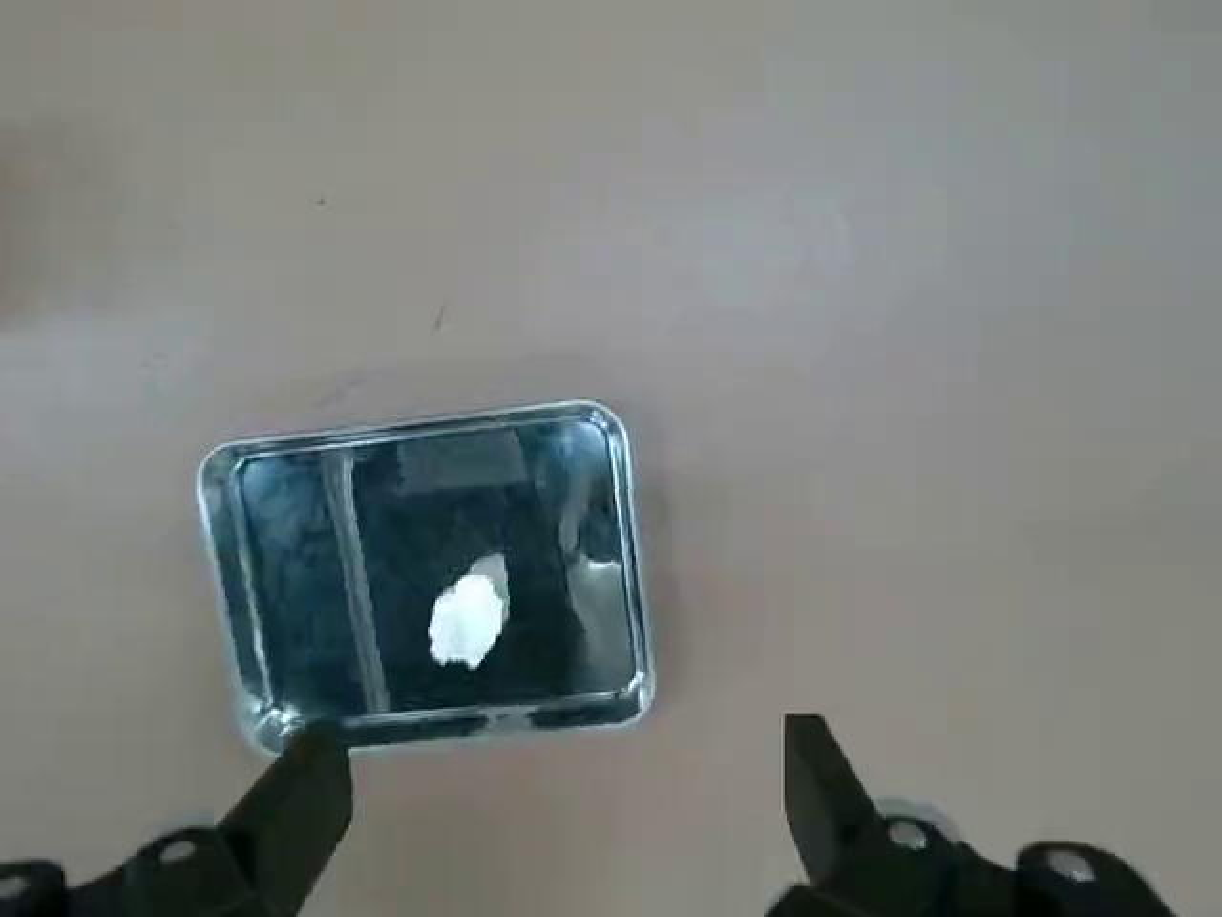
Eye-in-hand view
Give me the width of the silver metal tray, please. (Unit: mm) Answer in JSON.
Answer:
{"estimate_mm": 268}
